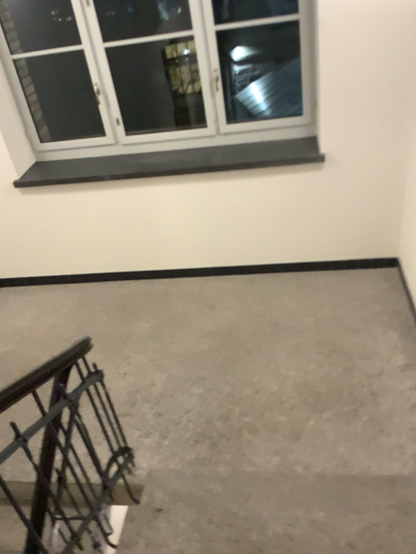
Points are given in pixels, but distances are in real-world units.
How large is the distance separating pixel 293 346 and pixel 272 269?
899 mm

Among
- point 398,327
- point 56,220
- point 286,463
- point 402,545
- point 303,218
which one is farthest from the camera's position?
point 56,220

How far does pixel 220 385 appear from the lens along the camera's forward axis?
3211 millimetres

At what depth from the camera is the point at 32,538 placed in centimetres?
176

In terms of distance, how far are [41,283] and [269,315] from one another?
206cm

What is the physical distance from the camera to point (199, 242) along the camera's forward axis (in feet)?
13.6

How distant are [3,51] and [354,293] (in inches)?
121

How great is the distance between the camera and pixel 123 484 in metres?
2.34

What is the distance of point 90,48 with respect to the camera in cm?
359

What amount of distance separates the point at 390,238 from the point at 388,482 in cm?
201

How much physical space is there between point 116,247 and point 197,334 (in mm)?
1147

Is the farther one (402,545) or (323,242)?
(323,242)

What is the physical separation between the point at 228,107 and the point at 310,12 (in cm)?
87

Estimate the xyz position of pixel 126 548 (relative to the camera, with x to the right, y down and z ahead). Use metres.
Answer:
(-0.32, 1.07, 2.04)

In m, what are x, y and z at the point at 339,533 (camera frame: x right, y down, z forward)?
(0.53, 1.02, 2.06)

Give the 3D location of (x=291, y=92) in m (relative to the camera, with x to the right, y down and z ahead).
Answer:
(0.60, -1.34, 3.68)

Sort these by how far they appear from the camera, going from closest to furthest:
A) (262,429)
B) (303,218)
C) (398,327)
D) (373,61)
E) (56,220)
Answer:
(262,429)
(373,61)
(398,327)
(303,218)
(56,220)

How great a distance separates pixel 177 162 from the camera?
3.80 m

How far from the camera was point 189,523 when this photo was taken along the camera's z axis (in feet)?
7.20

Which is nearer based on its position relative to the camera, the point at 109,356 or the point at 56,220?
the point at 109,356

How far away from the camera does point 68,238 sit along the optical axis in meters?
4.27

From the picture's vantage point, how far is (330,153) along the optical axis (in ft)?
11.7

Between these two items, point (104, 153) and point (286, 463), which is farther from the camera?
point (104, 153)
